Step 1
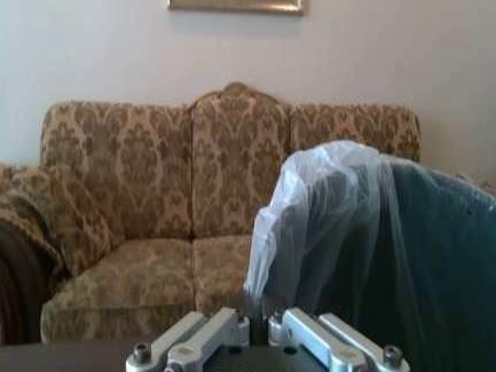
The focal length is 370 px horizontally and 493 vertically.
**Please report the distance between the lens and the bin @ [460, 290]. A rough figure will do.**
26 centimeters.

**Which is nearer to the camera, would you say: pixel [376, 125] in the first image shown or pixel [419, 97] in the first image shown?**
Pixel [376, 125] in the first image shown.

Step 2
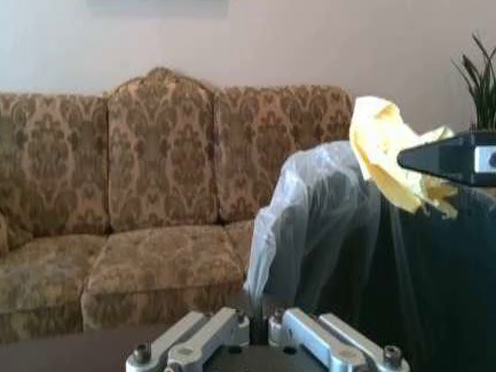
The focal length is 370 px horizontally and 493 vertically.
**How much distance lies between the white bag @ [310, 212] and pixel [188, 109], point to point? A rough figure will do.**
164 centimeters.

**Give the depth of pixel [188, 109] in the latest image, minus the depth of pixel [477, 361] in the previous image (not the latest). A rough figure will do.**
159 centimeters.

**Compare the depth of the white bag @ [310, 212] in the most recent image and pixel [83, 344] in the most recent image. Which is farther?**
Pixel [83, 344] in the most recent image.

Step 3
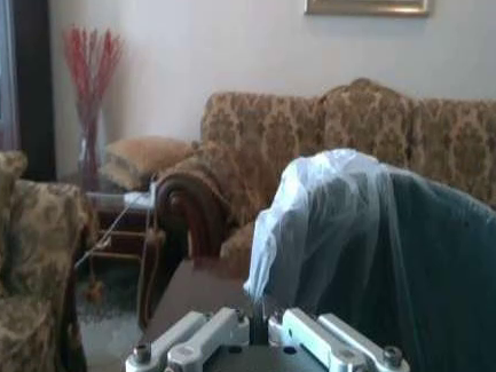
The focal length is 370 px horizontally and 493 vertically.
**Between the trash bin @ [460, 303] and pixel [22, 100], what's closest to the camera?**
The trash bin @ [460, 303].

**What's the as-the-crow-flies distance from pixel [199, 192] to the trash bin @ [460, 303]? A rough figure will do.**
150 centimeters.

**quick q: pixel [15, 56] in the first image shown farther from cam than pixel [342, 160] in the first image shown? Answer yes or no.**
Yes.

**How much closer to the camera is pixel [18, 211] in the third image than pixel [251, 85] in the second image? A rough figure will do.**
96 centimeters.

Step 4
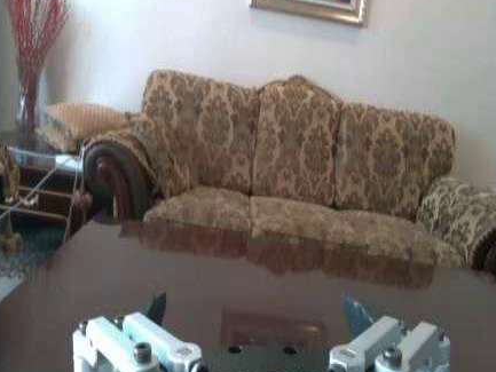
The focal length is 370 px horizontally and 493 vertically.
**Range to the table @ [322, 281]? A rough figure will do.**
115 centimeters.

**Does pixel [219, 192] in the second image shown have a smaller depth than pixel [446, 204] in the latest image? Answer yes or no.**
Yes.

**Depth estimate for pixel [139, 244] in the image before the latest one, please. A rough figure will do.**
183 centimeters.

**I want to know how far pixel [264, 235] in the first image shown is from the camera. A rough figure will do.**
23 centimeters.

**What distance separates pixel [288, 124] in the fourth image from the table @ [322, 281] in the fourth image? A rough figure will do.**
130 centimeters.

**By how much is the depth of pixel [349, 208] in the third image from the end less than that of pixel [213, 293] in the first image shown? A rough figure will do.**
102 centimeters.

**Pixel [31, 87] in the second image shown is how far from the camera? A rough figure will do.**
192 centimeters.

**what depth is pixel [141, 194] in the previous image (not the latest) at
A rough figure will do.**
191 centimeters.

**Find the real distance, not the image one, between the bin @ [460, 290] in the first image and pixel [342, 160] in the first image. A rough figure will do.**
10 centimeters.

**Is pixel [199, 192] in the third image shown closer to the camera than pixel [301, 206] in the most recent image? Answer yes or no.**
Yes.

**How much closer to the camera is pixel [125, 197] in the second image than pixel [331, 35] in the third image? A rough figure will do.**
69 centimeters.

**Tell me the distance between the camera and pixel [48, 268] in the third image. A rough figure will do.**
116 centimeters.

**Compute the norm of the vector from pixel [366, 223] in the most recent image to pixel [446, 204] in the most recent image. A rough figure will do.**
48 centimeters.

